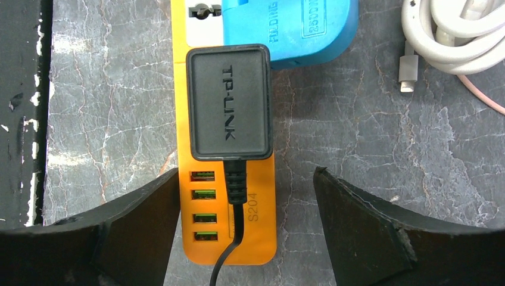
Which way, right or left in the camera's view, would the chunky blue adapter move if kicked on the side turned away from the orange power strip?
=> left
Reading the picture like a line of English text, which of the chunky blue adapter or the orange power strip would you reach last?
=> the chunky blue adapter
